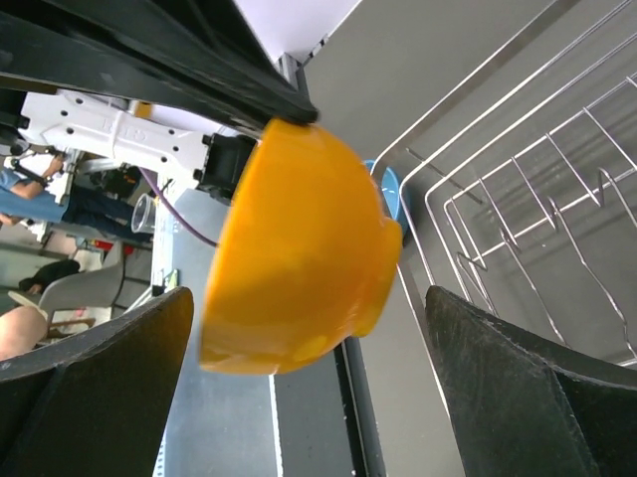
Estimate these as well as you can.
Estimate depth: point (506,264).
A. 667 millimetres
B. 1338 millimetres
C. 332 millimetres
C

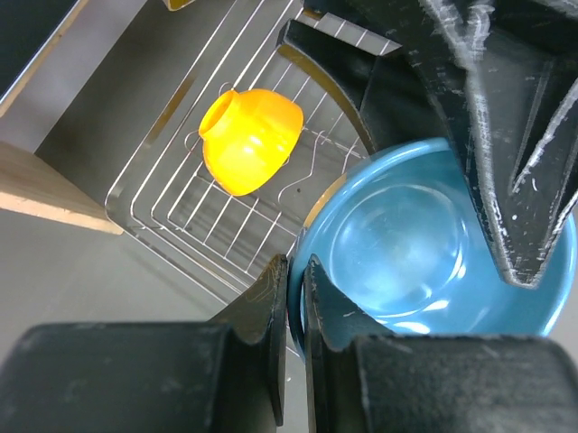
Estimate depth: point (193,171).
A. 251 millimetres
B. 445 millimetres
B

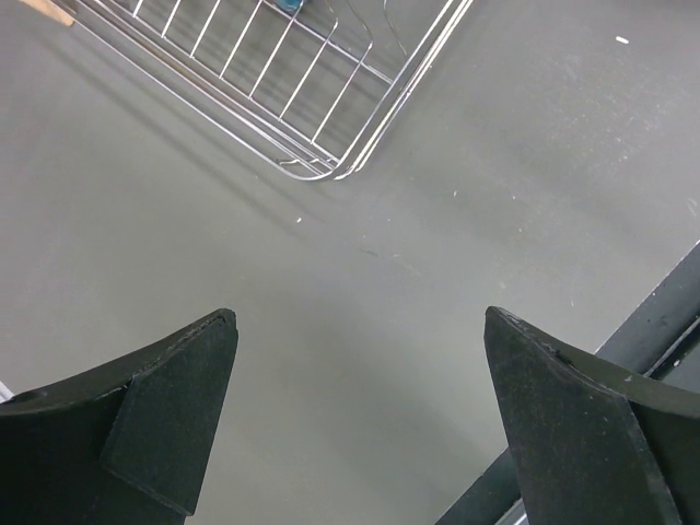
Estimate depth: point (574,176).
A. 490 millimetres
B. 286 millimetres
B

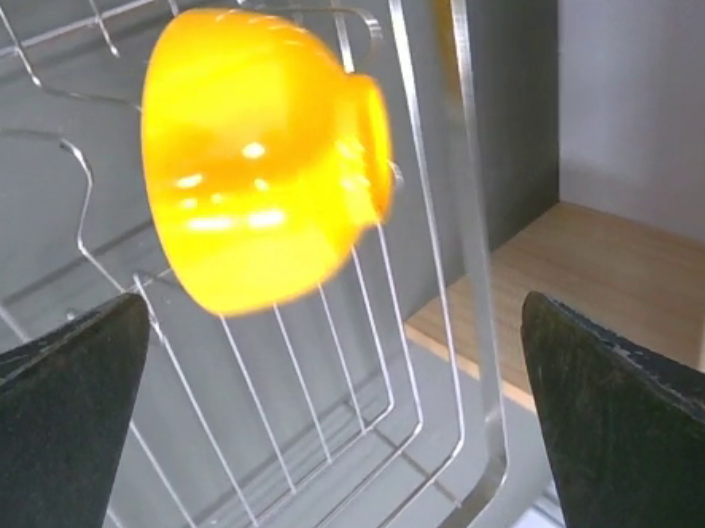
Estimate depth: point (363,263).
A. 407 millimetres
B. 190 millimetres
A

